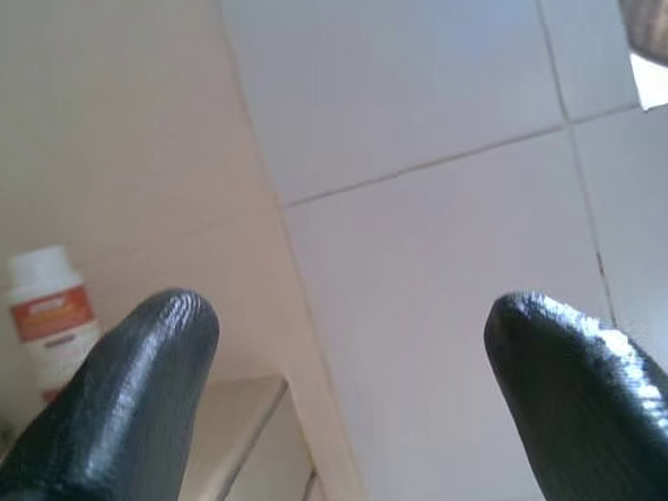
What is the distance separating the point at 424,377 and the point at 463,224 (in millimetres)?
124

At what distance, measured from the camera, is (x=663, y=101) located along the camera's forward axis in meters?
0.356

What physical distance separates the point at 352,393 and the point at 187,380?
0.359 metres

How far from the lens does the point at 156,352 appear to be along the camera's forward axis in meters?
0.074

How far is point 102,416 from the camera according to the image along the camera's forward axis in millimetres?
60

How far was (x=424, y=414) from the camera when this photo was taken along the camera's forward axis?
42.3 centimetres

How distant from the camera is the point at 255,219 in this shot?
1.350ft

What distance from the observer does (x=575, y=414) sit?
72mm

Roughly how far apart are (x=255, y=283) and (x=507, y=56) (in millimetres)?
247

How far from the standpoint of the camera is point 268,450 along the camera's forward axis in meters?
0.345

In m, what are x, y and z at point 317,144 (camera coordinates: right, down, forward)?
(-0.013, -0.079, 0.395)

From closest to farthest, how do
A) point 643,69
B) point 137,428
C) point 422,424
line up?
point 137,428 < point 643,69 < point 422,424

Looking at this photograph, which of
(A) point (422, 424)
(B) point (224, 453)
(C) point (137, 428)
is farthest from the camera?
(A) point (422, 424)

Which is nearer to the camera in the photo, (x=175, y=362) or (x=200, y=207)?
(x=175, y=362)

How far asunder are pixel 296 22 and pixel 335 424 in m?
0.312

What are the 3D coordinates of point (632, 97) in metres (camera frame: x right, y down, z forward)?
(0.199, -0.102, 0.359)

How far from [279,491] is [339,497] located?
0.121m

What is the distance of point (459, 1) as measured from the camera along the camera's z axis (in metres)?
0.363

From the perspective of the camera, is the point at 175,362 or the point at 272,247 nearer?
the point at 175,362

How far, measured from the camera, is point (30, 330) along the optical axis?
361 millimetres

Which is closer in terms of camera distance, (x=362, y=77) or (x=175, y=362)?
(x=175, y=362)

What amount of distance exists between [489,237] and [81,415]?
0.359 m

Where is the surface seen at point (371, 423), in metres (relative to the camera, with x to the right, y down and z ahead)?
(0.031, 0.140, 0.431)
